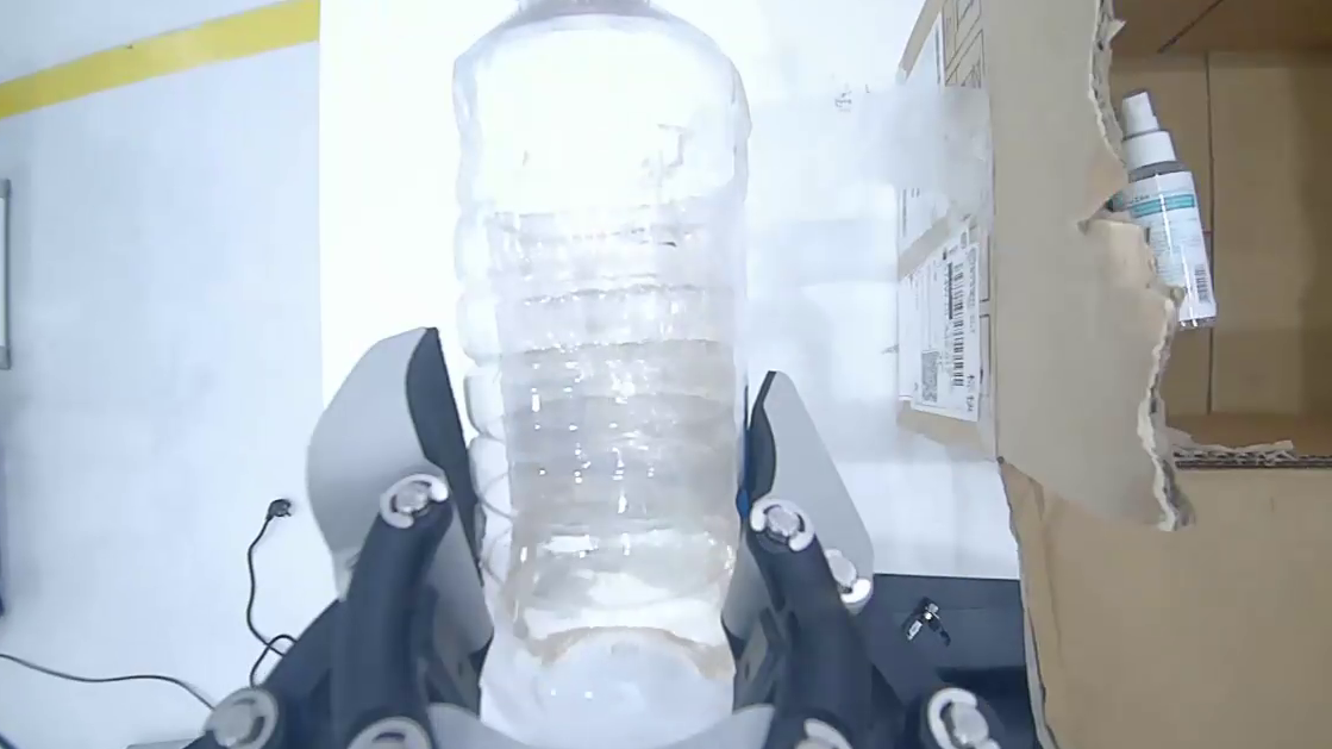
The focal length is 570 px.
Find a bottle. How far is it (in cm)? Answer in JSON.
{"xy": [604, 118], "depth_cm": 9.5}
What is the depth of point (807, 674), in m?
0.07
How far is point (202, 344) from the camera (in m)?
1.20
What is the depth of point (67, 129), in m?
1.30
